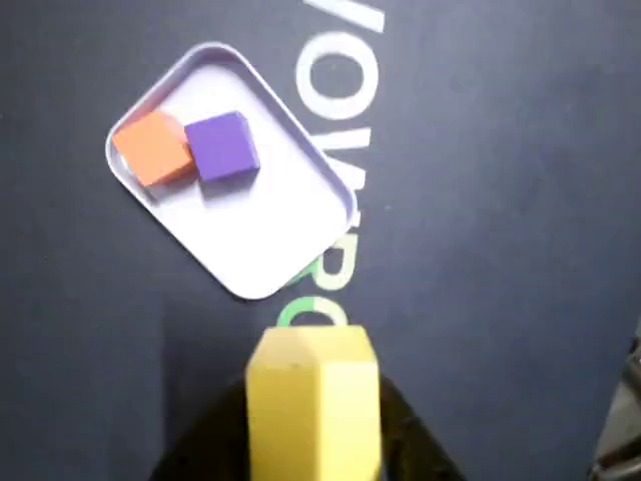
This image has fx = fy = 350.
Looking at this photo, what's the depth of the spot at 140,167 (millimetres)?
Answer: 157mm
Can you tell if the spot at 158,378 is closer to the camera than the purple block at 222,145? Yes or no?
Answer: no
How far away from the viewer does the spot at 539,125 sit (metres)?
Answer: 0.188m
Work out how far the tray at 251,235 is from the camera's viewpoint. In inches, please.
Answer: 7.5in
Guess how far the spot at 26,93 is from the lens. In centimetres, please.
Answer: 16.6cm
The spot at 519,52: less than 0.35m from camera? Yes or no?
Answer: yes
